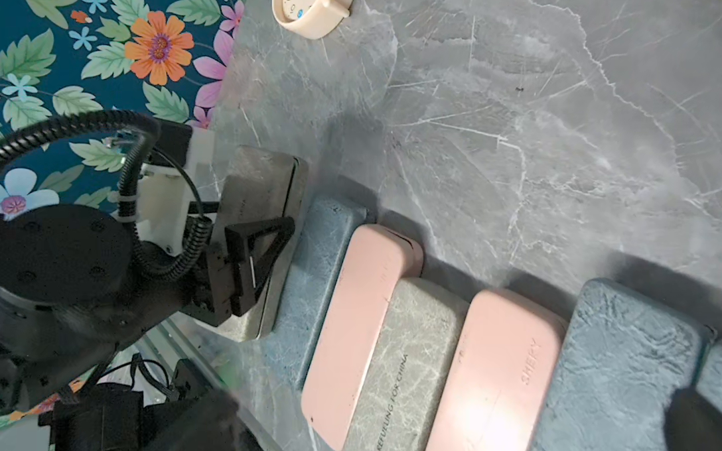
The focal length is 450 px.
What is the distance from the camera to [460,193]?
1.177 ft

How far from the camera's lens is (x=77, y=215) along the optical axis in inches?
11.53

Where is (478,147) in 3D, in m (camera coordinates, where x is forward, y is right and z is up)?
(0.350, 0.098, 0.060)

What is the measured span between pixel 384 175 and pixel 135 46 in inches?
20.26

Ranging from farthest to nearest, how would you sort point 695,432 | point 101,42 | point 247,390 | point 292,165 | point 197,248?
1. point 101,42
2. point 247,390
3. point 292,165
4. point 197,248
5. point 695,432

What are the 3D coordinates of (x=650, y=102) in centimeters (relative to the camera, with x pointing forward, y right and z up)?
(25.4, 18.6, 7.3)

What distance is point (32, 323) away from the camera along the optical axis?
26.3 centimetres

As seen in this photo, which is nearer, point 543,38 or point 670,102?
point 670,102

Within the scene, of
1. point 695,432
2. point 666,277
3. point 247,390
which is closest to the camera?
point 695,432

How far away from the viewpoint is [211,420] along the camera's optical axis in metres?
0.111

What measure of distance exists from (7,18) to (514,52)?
0.667 m

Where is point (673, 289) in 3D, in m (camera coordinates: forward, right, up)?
(0.239, 0.181, -0.035)

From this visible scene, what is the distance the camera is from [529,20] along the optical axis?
32.7 centimetres

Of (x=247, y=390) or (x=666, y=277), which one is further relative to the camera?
(x=247, y=390)

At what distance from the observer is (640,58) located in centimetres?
26.1

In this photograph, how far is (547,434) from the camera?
0.256 metres

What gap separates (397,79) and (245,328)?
255 mm

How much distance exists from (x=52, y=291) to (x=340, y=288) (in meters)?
0.202

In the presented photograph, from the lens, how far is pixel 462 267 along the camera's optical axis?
0.350 m

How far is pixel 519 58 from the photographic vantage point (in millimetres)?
330

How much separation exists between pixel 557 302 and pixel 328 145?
0.297 m

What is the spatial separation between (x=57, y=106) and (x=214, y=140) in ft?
0.699

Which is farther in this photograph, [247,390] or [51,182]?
[51,182]
